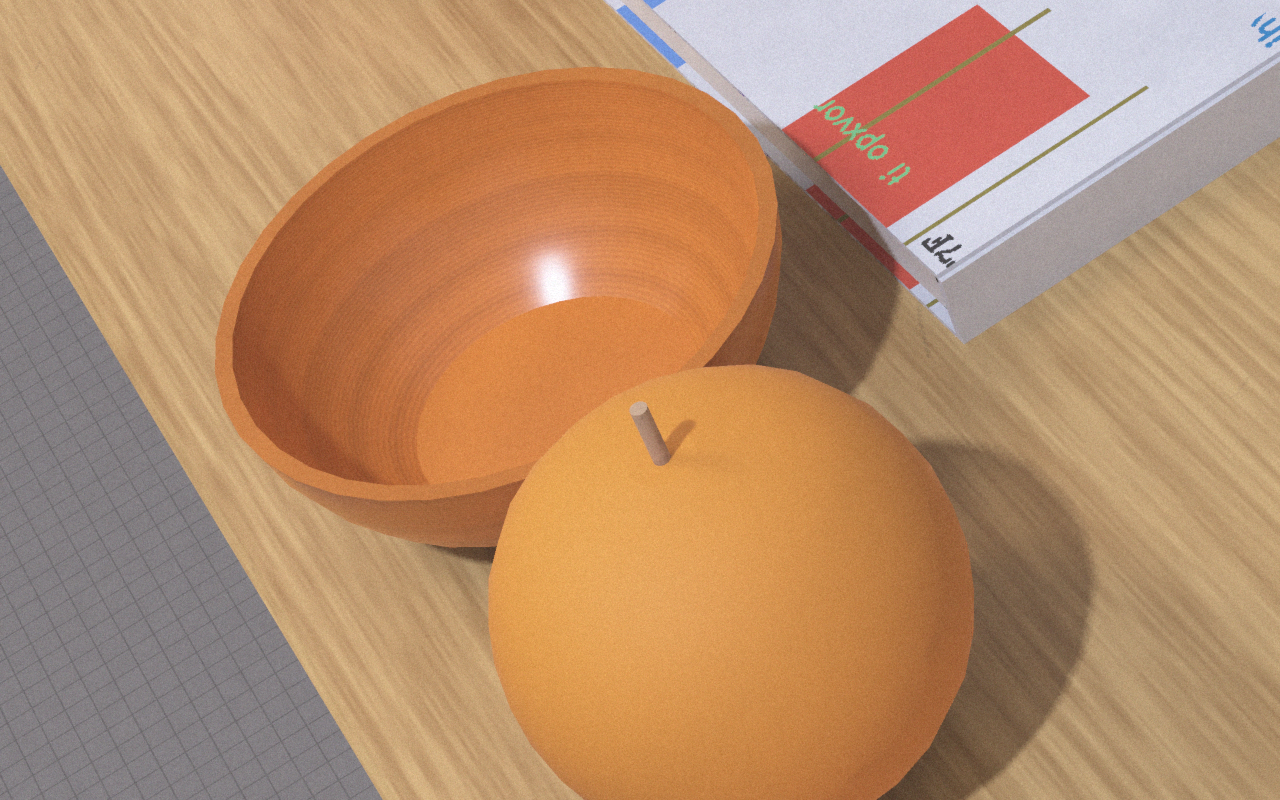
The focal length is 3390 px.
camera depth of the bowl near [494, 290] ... 57.3 cm
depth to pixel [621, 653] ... 44.5 cm
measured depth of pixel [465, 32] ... 63.8 cm
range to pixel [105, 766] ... 183.3 cm
